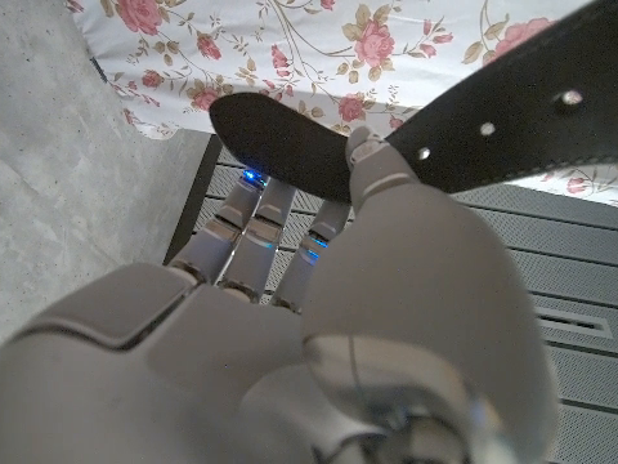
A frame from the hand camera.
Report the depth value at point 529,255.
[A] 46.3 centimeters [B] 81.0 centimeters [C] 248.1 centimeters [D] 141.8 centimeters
D
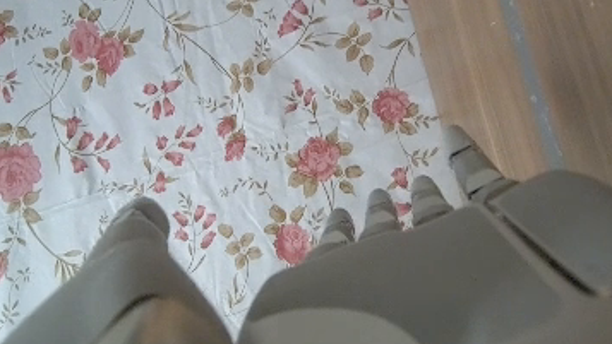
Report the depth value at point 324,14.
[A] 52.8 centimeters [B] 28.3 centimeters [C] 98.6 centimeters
A
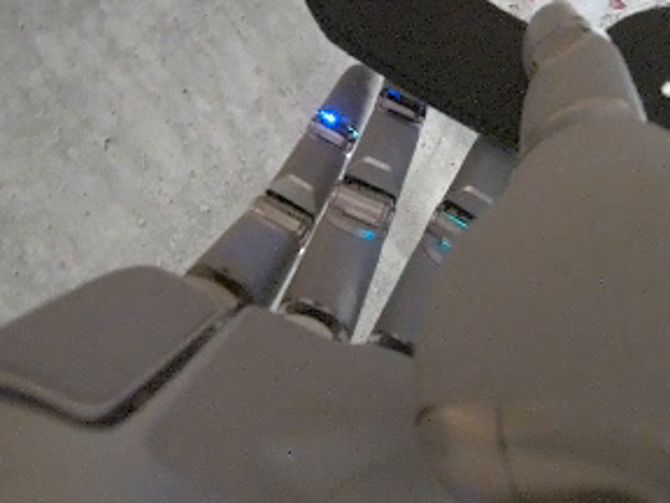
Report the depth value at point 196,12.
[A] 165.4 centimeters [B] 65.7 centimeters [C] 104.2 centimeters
B
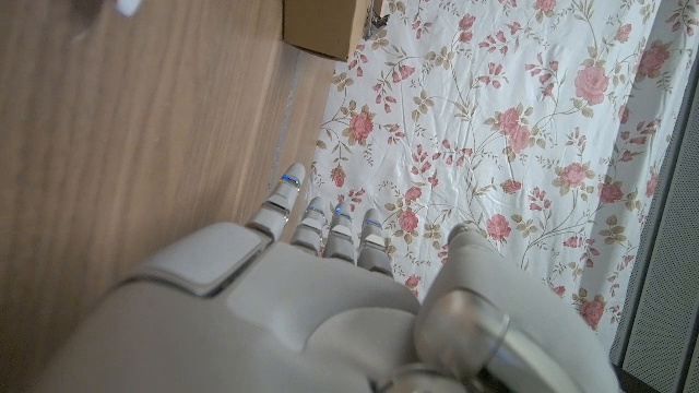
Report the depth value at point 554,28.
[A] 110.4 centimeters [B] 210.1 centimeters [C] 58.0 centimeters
C
